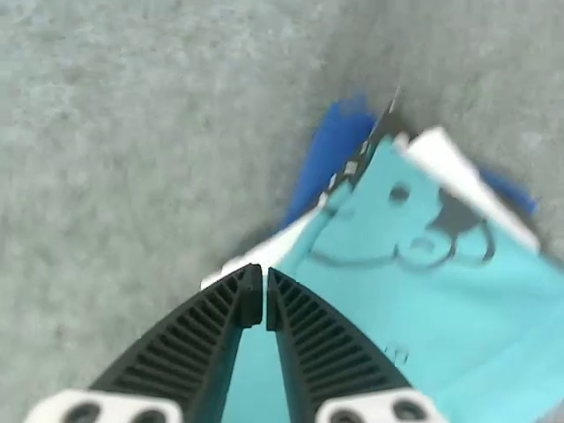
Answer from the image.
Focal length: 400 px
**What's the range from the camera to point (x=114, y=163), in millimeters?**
238

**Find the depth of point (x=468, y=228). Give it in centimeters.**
18.9

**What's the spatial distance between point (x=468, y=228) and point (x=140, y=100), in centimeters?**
19.6

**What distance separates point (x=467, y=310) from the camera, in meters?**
0.188

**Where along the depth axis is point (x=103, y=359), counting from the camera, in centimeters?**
24.4

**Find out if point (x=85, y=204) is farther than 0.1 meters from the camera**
Yes.

